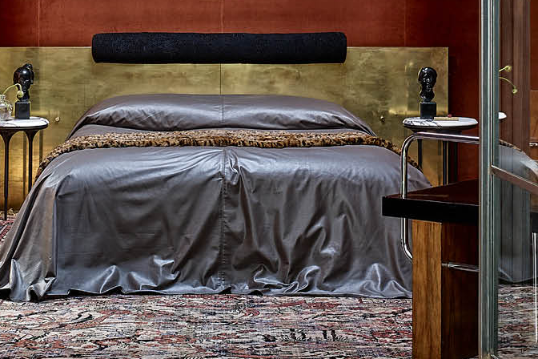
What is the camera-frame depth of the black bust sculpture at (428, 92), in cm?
641.4
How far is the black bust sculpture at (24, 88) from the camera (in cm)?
648.4
